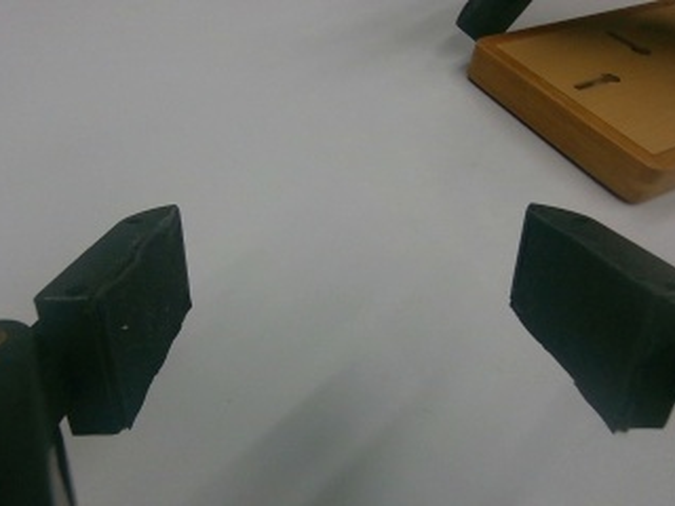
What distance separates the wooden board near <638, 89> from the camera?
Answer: 24.9 cm
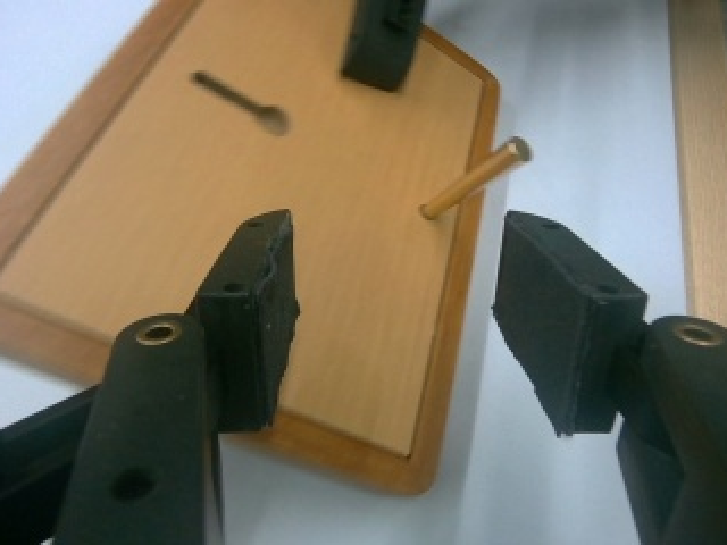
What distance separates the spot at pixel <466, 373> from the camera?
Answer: 16.5 cm
